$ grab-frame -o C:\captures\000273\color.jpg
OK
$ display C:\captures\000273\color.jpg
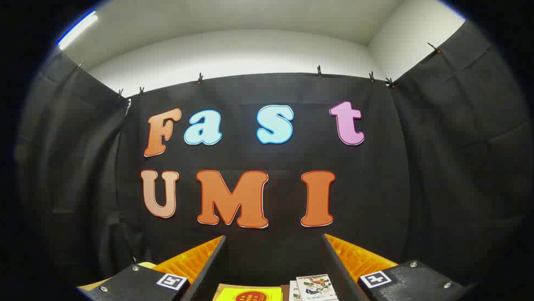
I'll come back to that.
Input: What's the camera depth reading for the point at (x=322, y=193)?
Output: It's roughly 32.5 inches from the lens.
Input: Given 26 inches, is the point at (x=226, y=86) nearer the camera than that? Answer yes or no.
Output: no
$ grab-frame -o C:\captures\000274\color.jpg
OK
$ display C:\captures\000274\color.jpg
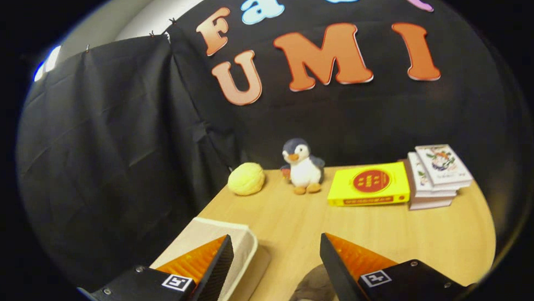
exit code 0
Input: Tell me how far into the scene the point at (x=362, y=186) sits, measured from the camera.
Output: Close to 20.3 inches.
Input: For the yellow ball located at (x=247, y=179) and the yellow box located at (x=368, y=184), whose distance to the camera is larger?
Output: The yellow ball is deeper.
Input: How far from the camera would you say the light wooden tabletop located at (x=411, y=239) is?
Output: Maybe 11.6 inches.
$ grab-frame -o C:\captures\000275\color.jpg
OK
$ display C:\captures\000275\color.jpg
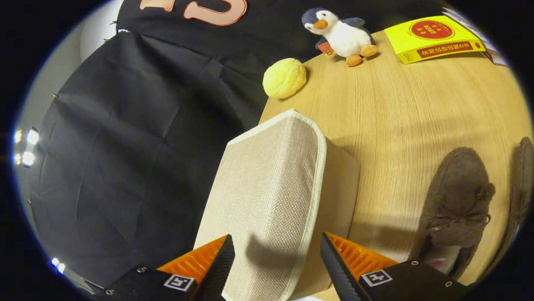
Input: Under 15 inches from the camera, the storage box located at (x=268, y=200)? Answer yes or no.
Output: yes
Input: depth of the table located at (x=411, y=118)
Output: It's 9.2 inches away.
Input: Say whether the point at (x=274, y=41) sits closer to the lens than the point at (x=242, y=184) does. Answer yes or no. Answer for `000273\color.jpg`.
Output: no
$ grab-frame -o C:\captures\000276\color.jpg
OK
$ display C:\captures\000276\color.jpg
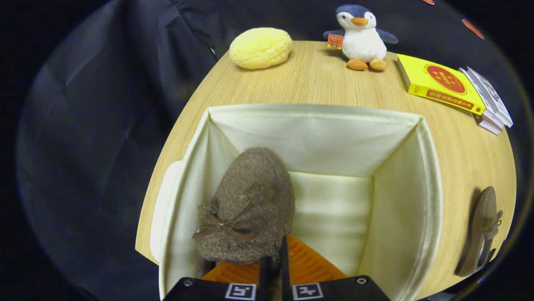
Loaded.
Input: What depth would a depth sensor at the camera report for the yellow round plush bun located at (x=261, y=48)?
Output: Maybe 15.0 inches.
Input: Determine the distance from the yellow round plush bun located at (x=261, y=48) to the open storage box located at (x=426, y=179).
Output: Close to 17.7 inches.
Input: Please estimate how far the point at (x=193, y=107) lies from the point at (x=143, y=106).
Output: I get 17.2 inches.
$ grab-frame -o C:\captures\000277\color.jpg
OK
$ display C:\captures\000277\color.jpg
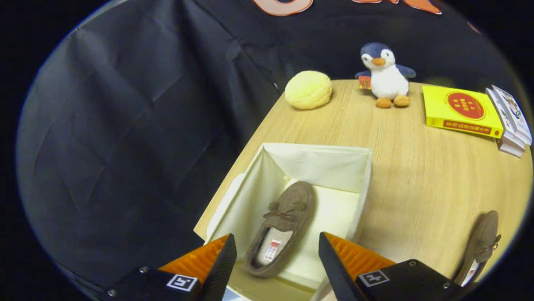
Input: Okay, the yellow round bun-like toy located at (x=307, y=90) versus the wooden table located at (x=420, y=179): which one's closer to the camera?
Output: The wooden table is nearer.
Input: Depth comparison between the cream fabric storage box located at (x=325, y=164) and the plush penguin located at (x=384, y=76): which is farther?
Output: The plush penguin is more distant.
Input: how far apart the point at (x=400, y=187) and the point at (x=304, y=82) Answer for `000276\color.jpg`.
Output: I'd say 13.9 inches.
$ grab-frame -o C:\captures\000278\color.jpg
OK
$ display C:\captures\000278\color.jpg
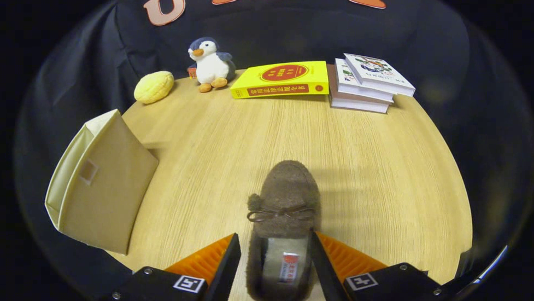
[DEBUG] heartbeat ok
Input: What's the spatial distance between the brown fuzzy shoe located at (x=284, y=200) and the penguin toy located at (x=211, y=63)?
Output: That's roughly 21.4 inches.
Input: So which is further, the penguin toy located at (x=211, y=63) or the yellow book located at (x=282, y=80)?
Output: the penguin toy
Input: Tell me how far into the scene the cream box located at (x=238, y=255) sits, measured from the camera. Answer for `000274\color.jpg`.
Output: About 11.5 inches from the camera.
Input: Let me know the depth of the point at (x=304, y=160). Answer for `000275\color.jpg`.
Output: Roughly 7.1 inches.
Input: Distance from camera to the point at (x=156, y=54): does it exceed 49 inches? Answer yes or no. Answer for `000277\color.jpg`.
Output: no
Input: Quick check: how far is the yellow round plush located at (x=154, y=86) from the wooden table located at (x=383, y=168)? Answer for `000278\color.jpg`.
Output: Around 30.0 inches, point to point.
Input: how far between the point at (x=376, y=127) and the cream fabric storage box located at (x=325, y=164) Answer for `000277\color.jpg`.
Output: They're about 10.6 inches apart.
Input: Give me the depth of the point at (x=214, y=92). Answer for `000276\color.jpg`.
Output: I'd estimate 18.4 inches.
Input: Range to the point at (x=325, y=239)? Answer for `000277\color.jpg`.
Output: Its depth is about 4.8 inches.
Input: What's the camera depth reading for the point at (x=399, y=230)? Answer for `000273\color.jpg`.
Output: About 28.2 inches from the camera.
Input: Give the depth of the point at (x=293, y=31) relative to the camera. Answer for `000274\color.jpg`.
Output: Estimated at 24.8 inches.
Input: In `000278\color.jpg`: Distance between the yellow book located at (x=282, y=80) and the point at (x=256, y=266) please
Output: My estimate is 17.4 inches.
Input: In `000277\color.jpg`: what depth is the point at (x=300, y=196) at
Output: Around 14.0 inches.
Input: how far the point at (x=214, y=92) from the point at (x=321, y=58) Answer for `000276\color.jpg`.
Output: About 12.6 inches, straight-line.
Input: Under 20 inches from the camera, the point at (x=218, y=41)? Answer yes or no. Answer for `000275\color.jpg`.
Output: no
